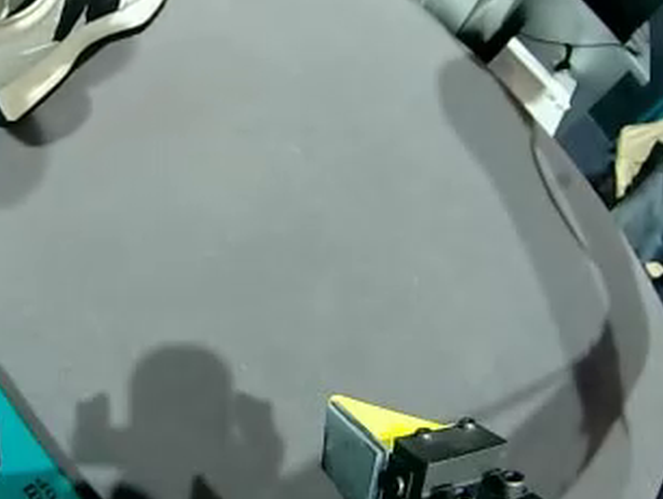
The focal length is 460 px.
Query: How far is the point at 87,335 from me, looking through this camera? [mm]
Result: around 267 mm
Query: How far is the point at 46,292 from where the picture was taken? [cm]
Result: around 27 cm
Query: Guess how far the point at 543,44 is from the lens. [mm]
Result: around 1024 mm
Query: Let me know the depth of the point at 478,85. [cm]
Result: around 51 cm
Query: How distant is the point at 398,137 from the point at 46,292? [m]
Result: around 0.33 m
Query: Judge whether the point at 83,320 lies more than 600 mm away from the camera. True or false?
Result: false
